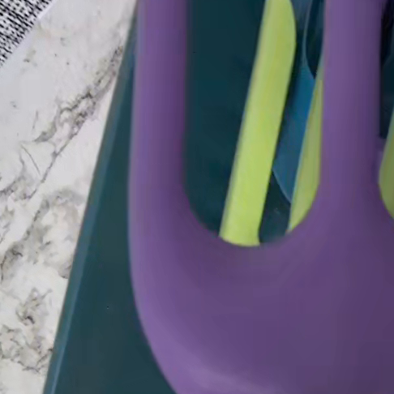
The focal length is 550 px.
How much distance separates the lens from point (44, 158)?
346 millimetres

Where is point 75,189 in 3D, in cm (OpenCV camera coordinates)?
(-5.9, -0.1, 31.7)

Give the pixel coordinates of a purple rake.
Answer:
(362, 326)

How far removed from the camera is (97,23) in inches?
13.03

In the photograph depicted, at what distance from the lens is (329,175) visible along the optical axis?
0.079 meters

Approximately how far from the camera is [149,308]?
8.0 cm

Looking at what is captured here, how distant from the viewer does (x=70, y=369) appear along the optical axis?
165mm

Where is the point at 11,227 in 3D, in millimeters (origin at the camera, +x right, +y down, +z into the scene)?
(-103, 20, 360)

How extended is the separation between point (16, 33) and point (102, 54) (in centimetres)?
6.9

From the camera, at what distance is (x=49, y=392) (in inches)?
6.47

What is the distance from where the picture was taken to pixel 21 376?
323 mm

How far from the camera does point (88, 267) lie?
16.4 centimetres
